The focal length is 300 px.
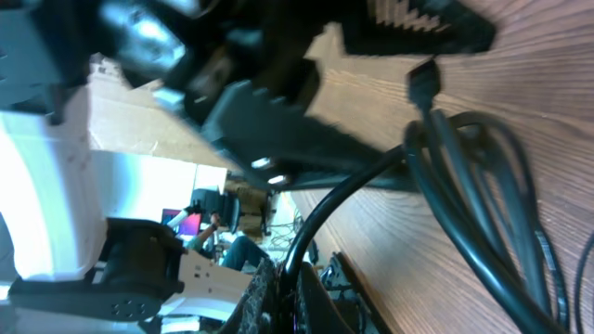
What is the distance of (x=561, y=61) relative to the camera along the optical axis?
11.99 inches

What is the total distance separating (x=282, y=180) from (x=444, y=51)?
0.090m

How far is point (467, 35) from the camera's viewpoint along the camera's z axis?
11.9 centimetres

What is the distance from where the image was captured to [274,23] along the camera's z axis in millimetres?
113

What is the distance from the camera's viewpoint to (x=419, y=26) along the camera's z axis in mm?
130

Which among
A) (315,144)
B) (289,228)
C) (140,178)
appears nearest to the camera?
(315,144)

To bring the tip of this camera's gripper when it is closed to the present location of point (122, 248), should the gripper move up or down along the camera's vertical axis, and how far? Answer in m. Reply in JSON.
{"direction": "down", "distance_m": 0.047}

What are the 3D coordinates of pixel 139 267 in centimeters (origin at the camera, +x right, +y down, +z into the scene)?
(-14.8, 9.8, 28.7)

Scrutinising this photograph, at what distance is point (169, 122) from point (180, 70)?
810mm

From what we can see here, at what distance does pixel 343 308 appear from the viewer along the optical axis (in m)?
0.496

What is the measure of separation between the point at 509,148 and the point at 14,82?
1.410 ft

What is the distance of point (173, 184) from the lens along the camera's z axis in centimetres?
386.6

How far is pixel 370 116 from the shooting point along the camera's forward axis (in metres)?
0.631

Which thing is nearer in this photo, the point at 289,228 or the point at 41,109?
the point at 41,109

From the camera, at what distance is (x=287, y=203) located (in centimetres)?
372.8

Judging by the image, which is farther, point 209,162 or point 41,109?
point 209,162

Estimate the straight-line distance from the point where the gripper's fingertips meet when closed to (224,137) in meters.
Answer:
0.051

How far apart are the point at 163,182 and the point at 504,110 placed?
13.034 feet

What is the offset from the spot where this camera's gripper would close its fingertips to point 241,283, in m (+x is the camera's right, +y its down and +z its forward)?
(-0.067, 0.116, 0.290)

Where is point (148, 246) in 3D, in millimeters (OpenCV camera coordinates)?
(-150, 84, 310)

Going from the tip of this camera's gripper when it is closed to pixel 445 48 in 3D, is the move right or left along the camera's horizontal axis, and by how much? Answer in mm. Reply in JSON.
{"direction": "right", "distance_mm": 65}

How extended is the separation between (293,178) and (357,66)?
655 millimetres

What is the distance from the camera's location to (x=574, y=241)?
0.270m

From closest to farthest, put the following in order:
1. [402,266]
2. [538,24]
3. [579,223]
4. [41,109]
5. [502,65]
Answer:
[41,109] → [579,223] → [538,24] → [502,65] → [402,266]

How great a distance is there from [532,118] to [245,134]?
35.3cm

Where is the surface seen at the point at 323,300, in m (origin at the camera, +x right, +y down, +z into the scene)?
(0.007, 0.030, 0.068)

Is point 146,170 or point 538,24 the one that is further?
point 146,170
